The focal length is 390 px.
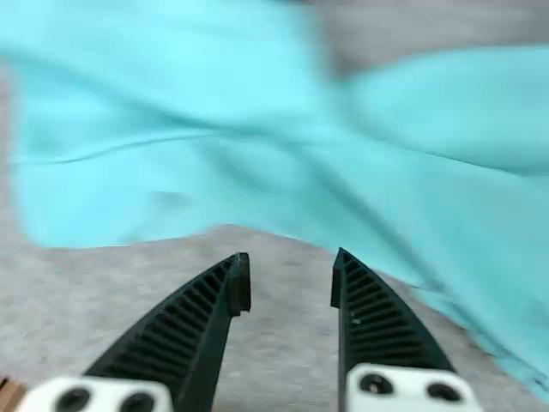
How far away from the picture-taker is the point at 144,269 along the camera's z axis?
0.692 feet

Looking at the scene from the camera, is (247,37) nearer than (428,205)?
Yes

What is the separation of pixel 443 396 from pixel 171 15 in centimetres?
14.6

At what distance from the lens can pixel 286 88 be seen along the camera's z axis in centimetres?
15.9

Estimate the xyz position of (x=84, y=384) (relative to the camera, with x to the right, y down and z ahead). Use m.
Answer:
(-0.034, 0.034, 0.073)

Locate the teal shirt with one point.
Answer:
(257, 154)

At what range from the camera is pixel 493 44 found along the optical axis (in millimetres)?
149

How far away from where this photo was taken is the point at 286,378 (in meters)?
0.260

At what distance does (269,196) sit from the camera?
18.6 centimetres

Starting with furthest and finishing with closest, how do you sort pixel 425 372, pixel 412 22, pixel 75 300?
1. pixel 75 300
2. pixel 412 22
3. pixel 425 372

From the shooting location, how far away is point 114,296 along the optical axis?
0.729 ft

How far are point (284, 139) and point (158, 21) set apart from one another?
0.222 feet

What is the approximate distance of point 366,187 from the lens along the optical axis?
18.2cm

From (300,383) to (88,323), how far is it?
141mm

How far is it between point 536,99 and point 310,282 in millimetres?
134

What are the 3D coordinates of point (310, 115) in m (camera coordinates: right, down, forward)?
(0.020, -0.036, 0.165)

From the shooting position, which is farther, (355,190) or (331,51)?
(355,190)

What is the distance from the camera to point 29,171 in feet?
0.596
